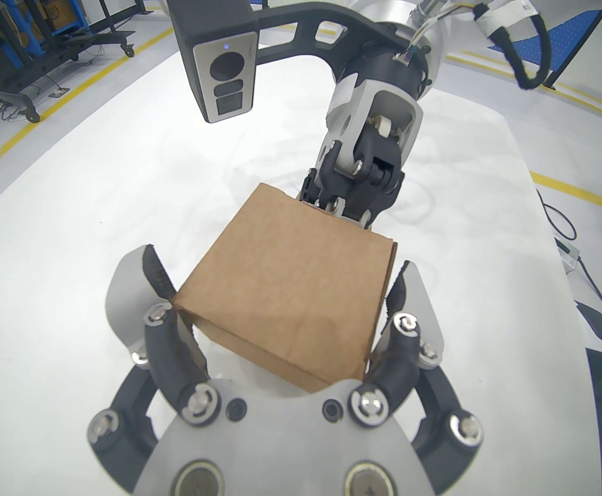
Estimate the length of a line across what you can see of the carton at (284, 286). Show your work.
Physical span ≈ 8.2 cm
Opposite edges: (207, 252), (376, 327)
Span in pixels = √((376 − 207)² + (327 − 252)²) = 185 px
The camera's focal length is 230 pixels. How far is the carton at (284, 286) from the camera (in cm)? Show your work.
Distance from the camera = focal length × physical span / span in pixels = 230 × 8.2 / 185 = 10.2 cm
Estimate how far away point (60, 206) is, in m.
0.20
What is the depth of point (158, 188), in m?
0.22
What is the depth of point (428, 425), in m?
0.07
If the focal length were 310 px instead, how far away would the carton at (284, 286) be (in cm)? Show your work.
Distance from the camera = focal length × physical span / span in pixels = 310 × 8.2 / 185 = 13.7 cm
